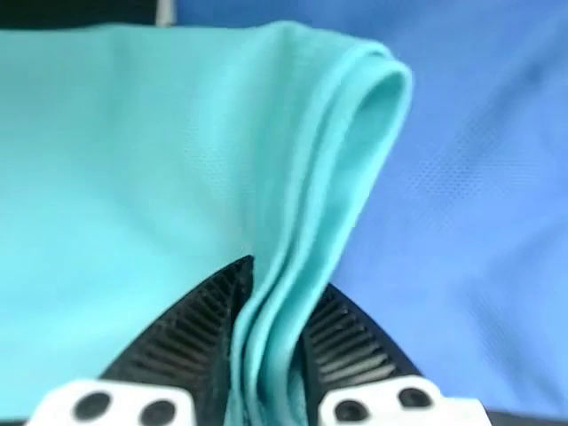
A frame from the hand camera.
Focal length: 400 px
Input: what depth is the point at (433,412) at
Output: Close to 7.6 centimetres.
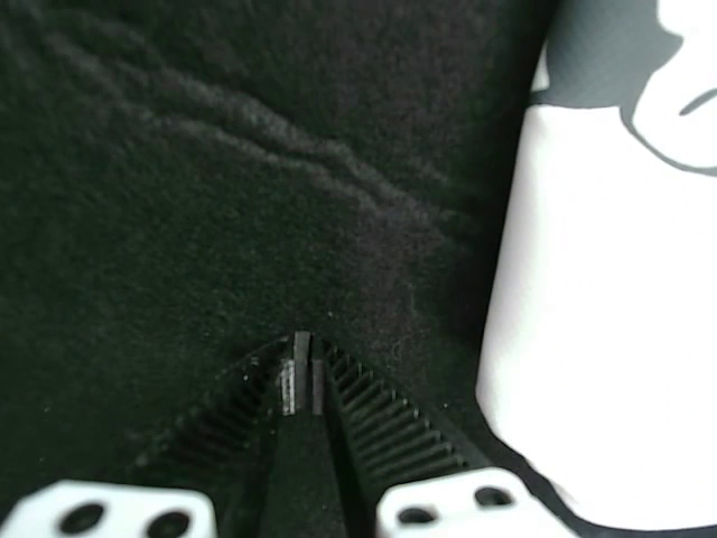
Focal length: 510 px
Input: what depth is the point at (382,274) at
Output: Close to 14.0 centimetres.
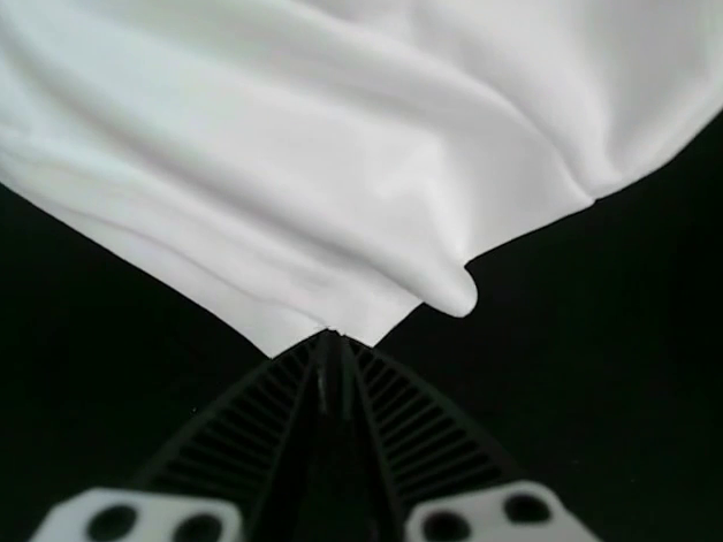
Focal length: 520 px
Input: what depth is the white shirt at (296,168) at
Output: Close to 12.5 centimetres.
